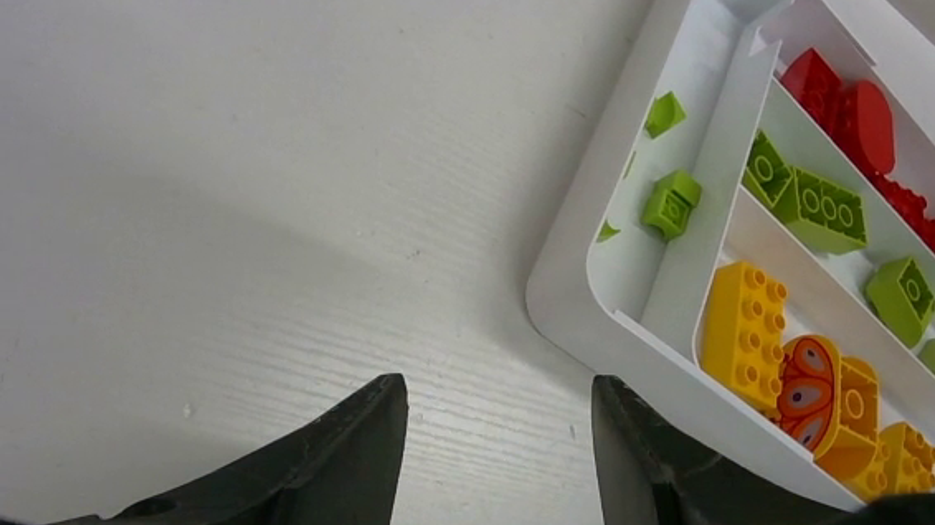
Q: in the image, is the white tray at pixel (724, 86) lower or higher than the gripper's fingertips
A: higher
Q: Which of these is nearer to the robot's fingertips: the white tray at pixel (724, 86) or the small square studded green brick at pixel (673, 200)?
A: the small square studded green brick
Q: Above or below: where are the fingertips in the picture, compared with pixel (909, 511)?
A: above
